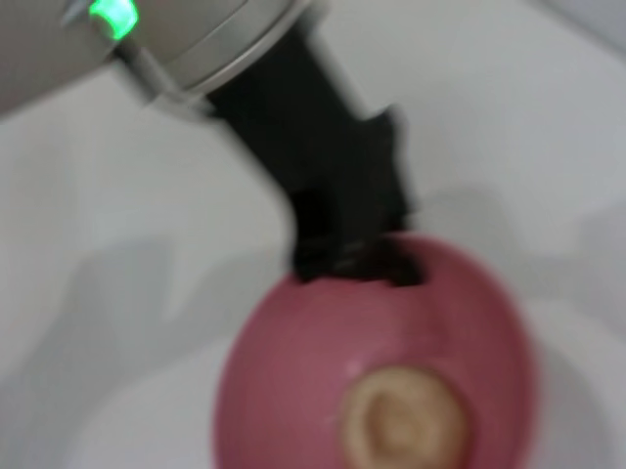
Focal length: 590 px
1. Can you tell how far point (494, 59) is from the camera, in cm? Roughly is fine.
Looks like 48 cm.
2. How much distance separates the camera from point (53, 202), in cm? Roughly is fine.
49 cm or so.
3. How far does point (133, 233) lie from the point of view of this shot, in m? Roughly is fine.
0.45 m from the camera.
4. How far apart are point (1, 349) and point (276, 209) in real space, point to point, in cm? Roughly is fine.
About 21 cm.
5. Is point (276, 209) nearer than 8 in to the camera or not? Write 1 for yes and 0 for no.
0
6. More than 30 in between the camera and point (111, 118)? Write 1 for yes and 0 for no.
0
